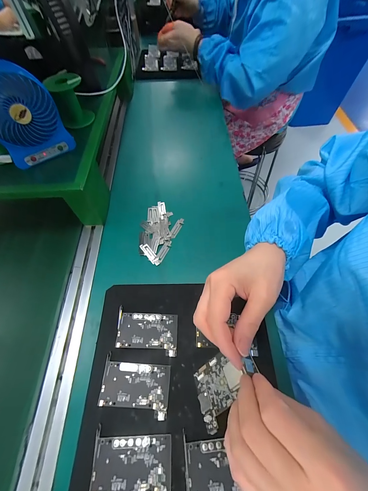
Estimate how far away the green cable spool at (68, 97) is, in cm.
42.0
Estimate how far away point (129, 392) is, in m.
0.271
